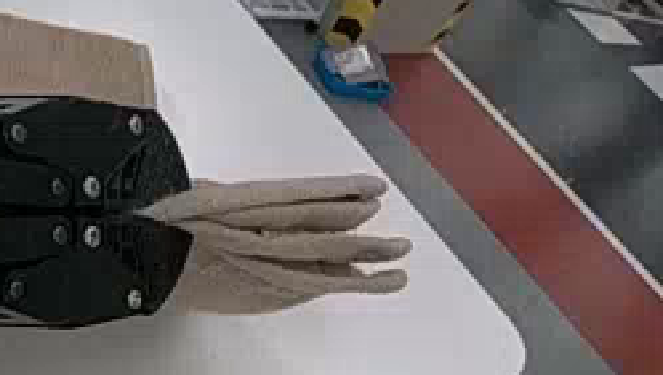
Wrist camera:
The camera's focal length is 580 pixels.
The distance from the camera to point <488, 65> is 353.3 cm.
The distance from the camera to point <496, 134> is 288.0 cm.
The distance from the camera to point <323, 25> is 252.8 cm.
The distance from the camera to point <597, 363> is 197.2 cm.
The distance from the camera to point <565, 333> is 199.9 cm.
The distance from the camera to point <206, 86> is 52.3 cm.
